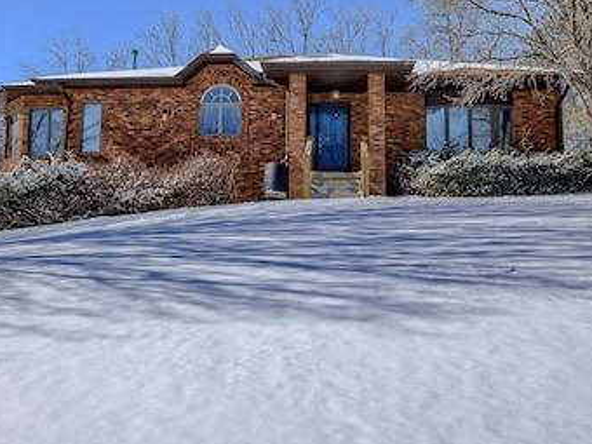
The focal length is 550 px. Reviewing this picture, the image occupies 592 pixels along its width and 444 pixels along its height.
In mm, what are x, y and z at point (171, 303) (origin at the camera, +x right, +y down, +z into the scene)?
(-756, 490, 3303)

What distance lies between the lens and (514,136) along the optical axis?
15896 millimetres

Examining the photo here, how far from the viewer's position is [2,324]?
9.85 ft

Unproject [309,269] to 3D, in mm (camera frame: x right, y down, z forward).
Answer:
(90, 338, 4043)

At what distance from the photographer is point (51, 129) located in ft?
54.8

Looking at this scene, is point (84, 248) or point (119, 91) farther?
point (119, 91)

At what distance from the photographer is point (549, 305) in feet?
10.1

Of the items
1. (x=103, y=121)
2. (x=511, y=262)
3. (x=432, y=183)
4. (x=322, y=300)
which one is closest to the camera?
(x=322, y=300)

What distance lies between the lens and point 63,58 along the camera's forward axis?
33.9 m

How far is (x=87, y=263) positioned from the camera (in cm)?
445

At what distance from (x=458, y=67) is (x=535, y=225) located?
9.79 m

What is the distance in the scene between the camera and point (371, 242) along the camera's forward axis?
512 centimetres

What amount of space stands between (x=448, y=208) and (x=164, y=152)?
31.6 feet

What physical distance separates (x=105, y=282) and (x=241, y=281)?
96 centimetres

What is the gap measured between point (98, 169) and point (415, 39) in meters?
8.98

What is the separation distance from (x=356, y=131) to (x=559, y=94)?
231 inches

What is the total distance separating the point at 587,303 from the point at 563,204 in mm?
5751

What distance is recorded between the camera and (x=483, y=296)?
325 centimetres

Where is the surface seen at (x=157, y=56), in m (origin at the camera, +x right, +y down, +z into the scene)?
(-8.59, -10.25, 32.85)

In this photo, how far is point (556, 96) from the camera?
1582 cm

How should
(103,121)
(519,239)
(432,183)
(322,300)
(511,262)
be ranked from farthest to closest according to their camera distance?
1. (103,121)
2. (432,183)
3. (519,239)
4. (511,262)
5. (322,300)

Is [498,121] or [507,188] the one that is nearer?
[507,188]
